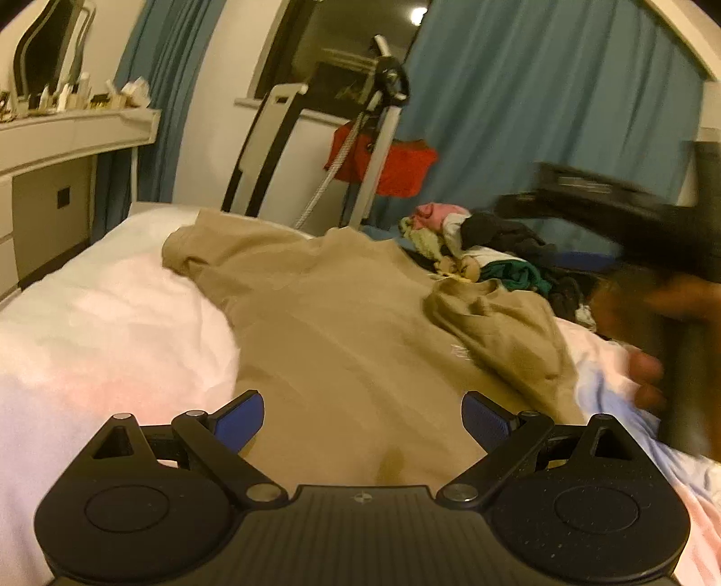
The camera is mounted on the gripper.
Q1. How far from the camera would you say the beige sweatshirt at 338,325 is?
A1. 30.4 centimetres

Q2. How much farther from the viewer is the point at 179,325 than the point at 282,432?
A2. 4.9 centimetres

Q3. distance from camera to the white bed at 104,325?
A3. 20.4 centimetres

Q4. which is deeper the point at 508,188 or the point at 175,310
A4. the point at 508,188

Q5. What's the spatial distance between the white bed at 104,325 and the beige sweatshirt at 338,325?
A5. 20.6 centimetres

